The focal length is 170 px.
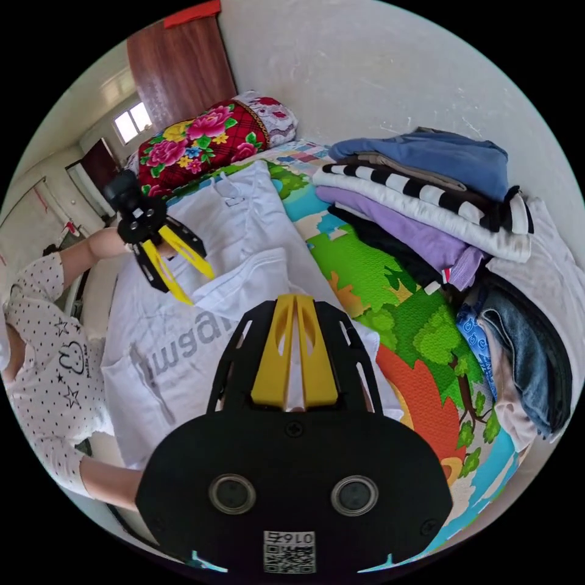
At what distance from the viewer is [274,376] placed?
6.7 centimetres

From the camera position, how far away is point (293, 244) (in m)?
0.261

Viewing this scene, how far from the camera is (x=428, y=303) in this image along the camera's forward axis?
196 millimetres

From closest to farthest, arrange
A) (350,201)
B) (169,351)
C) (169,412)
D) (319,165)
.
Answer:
(169,412), (169,351), (350,201), (319,165)

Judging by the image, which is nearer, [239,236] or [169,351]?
[169,351]

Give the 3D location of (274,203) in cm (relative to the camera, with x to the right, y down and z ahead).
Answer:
(-4.1, -19.4, 32.1)

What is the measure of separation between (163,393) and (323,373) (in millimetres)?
245

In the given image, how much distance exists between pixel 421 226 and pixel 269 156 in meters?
0.650

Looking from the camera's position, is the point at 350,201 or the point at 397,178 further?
the point at 350,201

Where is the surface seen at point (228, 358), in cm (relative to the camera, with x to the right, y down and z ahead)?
(-3.0, 2.8, 7.2)

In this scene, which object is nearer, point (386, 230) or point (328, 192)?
point (386, 230)

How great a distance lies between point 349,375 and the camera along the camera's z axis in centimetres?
6.6

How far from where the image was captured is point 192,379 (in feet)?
0.599

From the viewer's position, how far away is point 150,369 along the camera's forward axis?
19.3 centimetres

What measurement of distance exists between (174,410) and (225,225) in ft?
1.112

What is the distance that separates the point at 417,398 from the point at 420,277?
0.159 metres

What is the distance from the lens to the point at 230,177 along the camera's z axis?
460 mm

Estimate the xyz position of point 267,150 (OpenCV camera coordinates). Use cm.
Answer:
(-11.8, -62.8, 57.1)

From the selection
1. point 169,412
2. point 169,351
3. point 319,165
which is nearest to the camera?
point 169,412

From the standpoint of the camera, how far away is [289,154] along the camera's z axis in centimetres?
53.7

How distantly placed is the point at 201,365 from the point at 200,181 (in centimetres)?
64.2

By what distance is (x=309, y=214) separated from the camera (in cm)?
31.2

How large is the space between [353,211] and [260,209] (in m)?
0.187
